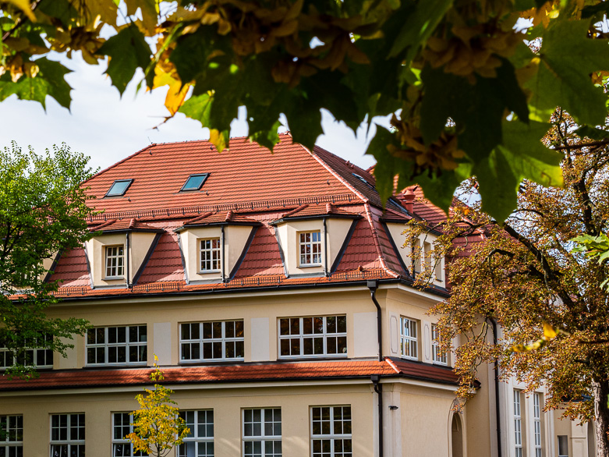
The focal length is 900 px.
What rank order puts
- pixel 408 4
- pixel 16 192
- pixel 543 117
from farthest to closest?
pixel 16 192, pixel 543 117, pixel 408 4

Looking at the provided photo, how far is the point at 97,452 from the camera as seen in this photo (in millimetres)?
29678

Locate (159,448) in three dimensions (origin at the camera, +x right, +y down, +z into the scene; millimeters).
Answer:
(-4147, 6298, 25748)

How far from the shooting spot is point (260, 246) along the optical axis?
101ft

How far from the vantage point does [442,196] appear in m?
2.01

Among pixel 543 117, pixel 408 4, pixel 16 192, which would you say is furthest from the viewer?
pixel 16 192

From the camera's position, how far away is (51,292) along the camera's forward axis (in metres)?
31.2

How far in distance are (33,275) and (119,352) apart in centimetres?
405

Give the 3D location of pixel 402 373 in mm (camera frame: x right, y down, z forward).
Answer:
(2976, 4383, 27400)

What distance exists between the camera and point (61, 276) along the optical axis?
32467mm

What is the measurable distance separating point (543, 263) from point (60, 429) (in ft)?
57.6

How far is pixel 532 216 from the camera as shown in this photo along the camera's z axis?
2282cm

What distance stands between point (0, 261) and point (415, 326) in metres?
13.8

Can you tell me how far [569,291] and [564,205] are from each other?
6.82 ft

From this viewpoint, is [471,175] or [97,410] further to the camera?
[97,410]

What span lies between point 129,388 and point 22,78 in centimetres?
2813

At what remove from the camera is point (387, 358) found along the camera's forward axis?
28.1 metres

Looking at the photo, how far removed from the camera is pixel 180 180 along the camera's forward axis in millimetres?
34522

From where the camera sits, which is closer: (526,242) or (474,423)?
(526,242)

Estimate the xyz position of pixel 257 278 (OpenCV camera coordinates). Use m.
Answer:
(-1.54, 1.63, 29.70)

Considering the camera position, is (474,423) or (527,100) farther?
(474,423)

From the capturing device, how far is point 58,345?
29.5m

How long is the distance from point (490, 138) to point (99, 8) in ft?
3.27
